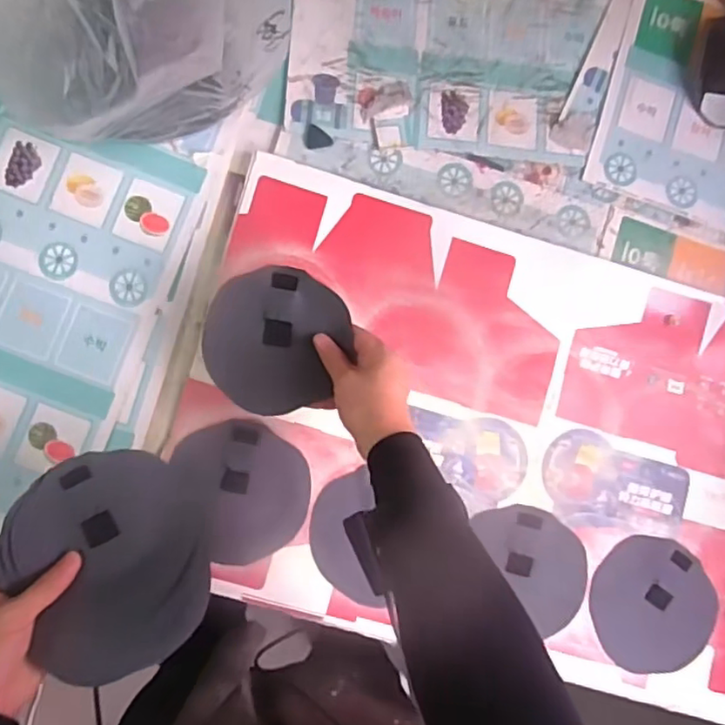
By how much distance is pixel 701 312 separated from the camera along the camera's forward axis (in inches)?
30.10

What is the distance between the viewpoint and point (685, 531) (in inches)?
29.44

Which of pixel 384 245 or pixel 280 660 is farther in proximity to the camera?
pixel 280 660

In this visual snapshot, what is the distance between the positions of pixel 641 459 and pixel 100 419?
1.996ft

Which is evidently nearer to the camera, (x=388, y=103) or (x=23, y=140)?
(x=23, y=140)

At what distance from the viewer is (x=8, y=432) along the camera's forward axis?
23.52 inches

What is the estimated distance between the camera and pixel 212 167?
65.7cm

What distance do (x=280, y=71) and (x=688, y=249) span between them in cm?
52.6

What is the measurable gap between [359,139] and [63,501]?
1.603ft

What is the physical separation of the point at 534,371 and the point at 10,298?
579 mm

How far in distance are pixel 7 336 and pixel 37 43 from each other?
30.6 cm

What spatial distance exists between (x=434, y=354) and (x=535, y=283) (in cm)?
14.3

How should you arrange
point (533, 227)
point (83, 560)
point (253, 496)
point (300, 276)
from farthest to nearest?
point (533, 227) > point (253, 496) > point (300, 276) > point (83, 560)

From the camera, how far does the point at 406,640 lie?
0.45 meters

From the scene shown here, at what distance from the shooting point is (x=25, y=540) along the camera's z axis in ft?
1.59

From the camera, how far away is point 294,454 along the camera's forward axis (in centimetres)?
65.1

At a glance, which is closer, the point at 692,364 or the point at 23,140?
the point at 23,140

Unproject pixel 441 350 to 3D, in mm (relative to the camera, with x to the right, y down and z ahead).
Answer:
(86, -14, 695)

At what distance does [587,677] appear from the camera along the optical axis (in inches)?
28.14

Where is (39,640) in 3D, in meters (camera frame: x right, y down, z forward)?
(-0.263, 0.225, 0.473)

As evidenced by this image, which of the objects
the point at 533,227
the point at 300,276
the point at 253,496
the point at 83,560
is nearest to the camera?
the point at 83,560

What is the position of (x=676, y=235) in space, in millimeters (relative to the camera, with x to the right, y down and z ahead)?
(372, -152, 771)

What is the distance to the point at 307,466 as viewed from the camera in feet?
2.15
